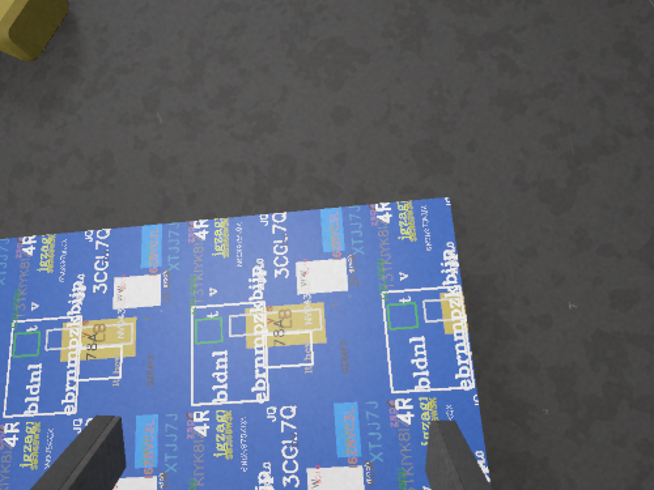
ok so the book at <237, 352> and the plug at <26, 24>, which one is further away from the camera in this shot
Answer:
The plug, it's more distant.
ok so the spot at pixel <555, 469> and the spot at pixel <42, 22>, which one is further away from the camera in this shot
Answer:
The spot at pixel <42, 22>, it's more distant.
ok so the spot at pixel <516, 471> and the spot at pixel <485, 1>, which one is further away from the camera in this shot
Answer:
The spot at pixel <485, 1>, it's more distant.
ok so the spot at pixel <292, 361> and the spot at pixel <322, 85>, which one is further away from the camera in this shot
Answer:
The spot at pixel <322, 85>, it's more distant.
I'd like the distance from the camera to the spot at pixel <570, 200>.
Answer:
Maybe 7.1 inches.
